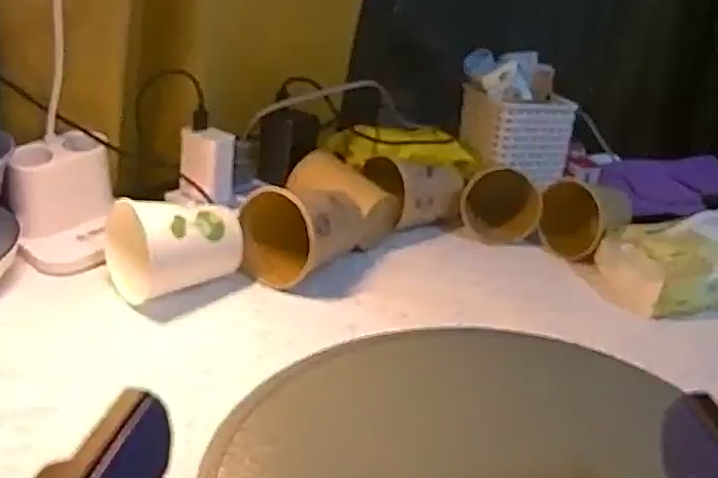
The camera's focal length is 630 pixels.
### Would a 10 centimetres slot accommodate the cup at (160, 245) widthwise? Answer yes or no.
Yes

